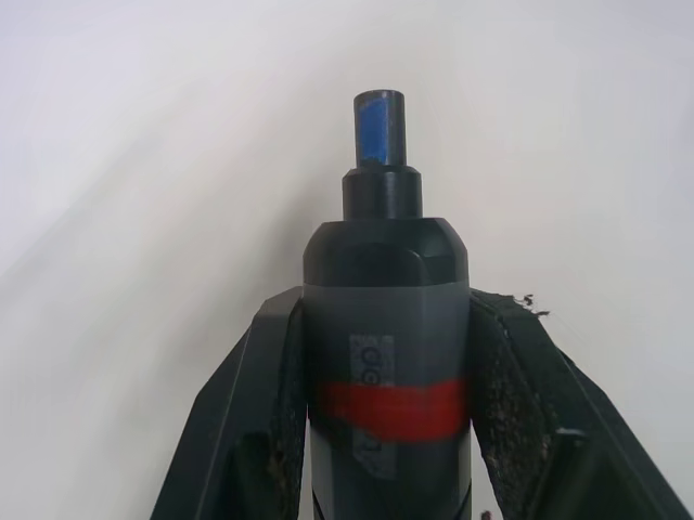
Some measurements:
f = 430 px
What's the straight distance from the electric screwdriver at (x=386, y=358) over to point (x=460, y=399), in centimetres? It comes to 1.7 cm.
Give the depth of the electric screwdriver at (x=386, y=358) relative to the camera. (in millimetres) 74 mm, roughly.
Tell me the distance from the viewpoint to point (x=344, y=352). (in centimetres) Depth: 7.7 cm.
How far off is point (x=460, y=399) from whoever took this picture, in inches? Estimated at 3.1 in.
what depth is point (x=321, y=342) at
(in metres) Approximately 0.080 m.
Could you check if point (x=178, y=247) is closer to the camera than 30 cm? yep
